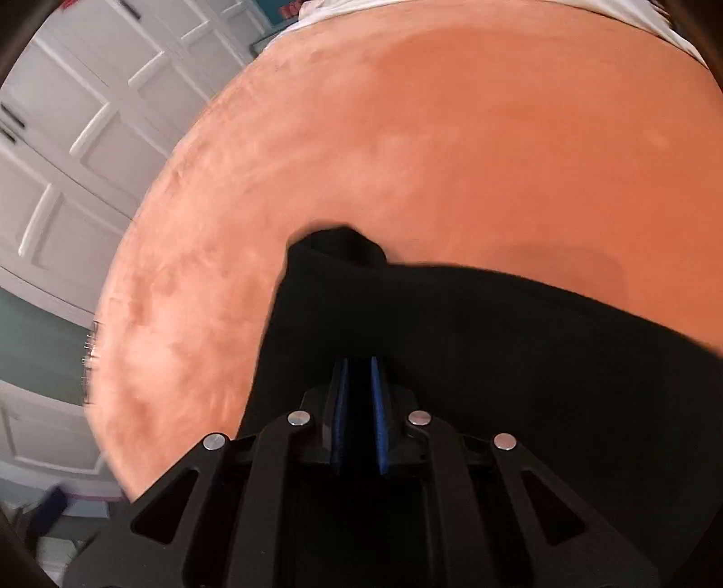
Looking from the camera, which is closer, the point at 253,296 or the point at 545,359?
the point at 545,359

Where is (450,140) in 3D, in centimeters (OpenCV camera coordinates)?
(7.5, -12.7, 19.3)

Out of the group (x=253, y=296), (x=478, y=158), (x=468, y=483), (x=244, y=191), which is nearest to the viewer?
(x=468, y=483)

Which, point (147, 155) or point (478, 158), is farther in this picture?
point (147, 155)

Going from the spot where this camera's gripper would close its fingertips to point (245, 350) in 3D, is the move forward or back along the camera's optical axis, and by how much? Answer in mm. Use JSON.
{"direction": "forward", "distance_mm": 61}

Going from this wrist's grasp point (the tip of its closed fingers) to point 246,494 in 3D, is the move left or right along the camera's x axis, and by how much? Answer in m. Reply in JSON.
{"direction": "left", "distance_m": 0.027}

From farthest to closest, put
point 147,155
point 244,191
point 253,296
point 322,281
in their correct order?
point 147,155 → point 244,191 → point 253,296 → point 322,281

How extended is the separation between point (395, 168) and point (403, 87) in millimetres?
148

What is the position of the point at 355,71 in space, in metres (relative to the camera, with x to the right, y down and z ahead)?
(-0.006, -0.332, 0.311)

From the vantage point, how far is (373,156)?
21.7 centimetres

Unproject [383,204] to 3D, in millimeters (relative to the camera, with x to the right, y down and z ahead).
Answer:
(17, -66, 193)

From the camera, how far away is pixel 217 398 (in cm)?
18.2

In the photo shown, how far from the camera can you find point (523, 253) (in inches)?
5.55

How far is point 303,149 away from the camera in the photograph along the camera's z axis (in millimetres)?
262

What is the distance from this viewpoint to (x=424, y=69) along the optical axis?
9.97 inches

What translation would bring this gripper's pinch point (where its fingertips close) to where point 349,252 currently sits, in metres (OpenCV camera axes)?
(-0.007, -0.062, 0.033)

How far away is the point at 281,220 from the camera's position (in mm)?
229

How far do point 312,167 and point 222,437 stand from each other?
0.242m

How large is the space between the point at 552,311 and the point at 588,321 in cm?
2.2

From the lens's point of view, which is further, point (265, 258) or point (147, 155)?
point (147, 155)

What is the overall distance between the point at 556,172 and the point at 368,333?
0.573ft

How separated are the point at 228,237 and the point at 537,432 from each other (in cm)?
28.8

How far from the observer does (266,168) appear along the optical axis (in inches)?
10.89

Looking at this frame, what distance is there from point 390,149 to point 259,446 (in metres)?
0.229

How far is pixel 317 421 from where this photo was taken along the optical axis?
0.081 m

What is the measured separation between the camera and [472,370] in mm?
107

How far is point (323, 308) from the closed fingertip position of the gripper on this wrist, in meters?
0.038
